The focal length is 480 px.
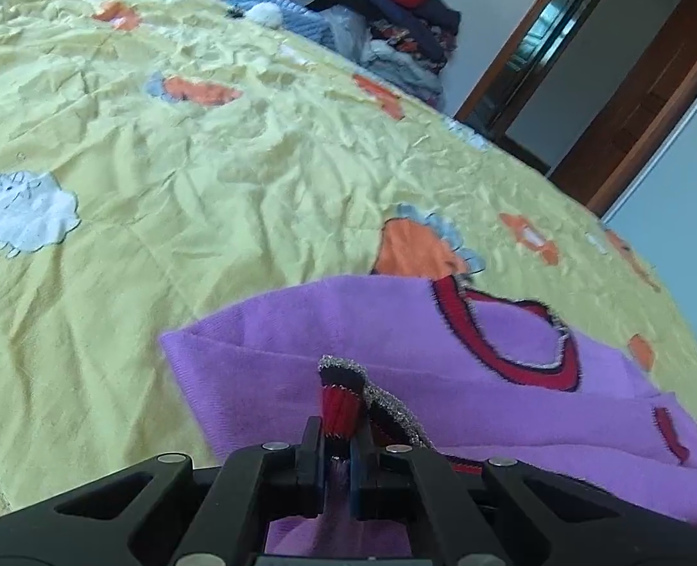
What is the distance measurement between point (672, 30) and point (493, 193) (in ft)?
8.553

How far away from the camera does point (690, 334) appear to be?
0.746m

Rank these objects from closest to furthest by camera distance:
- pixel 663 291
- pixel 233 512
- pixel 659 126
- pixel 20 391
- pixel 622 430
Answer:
pixel 233 512
pixel 20 391
pixel 622 430
pixel 663 291
pixel 659 126

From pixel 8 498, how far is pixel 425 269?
330mm

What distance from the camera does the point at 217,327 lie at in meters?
0.229

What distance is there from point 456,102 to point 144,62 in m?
2.357

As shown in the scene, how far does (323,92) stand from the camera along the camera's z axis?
1.925 feet

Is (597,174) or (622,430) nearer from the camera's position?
(622,430)

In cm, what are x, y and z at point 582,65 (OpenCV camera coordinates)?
(195.4, -186.0, 337.2)

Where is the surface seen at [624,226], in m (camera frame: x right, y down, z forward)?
(0.976, -0.215, 1.484)

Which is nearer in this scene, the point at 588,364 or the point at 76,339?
the point at 76,339

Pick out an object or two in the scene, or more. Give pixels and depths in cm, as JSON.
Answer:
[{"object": "wooden doorway", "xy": [561, 52], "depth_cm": 346.0}, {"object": "small purple sweater", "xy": [412, 374], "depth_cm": 26.4}, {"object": "yellow bedspread", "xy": [93, 154], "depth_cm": 27.4}]

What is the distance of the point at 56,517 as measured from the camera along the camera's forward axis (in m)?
0.061

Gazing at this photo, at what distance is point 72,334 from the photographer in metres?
0.186

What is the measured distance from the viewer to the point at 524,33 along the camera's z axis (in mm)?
2210

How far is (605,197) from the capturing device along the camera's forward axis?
5.208ft

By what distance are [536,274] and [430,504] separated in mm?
478

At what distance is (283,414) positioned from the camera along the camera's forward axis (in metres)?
0.207
